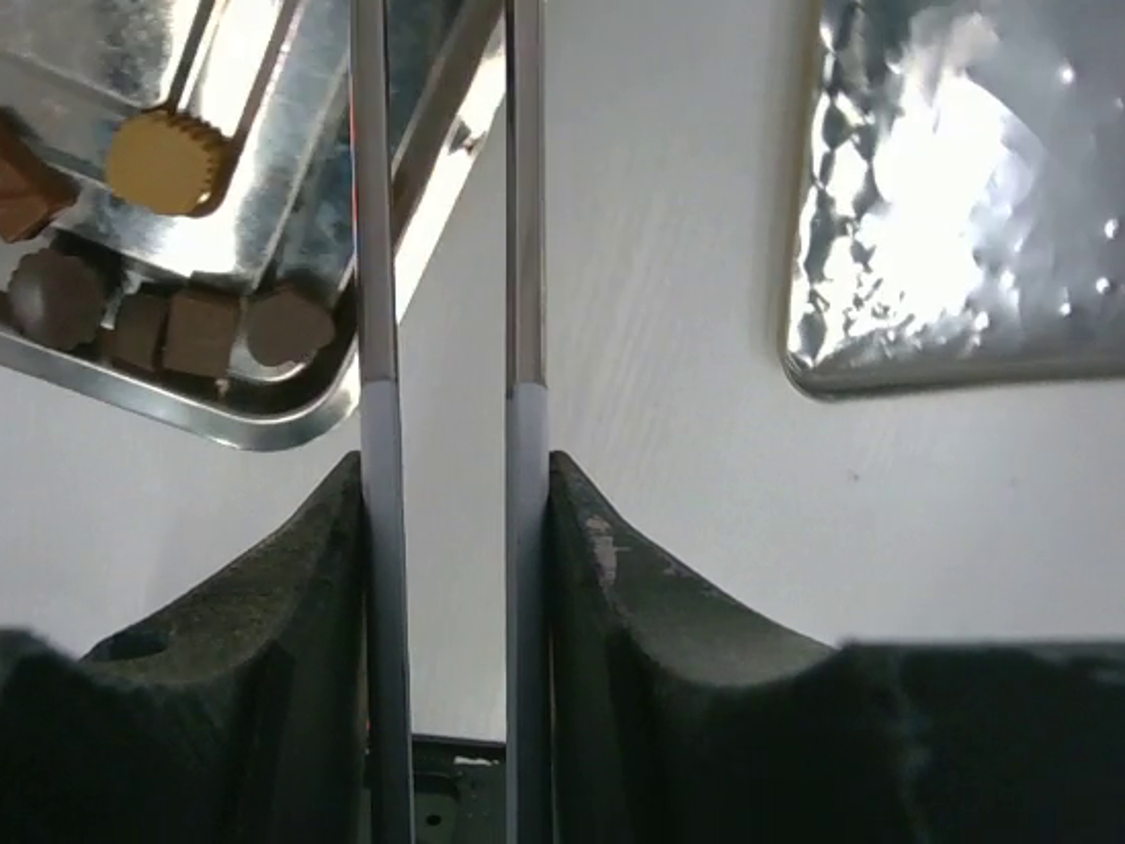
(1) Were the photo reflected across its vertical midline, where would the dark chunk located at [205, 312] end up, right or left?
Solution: right
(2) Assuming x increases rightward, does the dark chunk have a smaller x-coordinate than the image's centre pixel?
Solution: yes
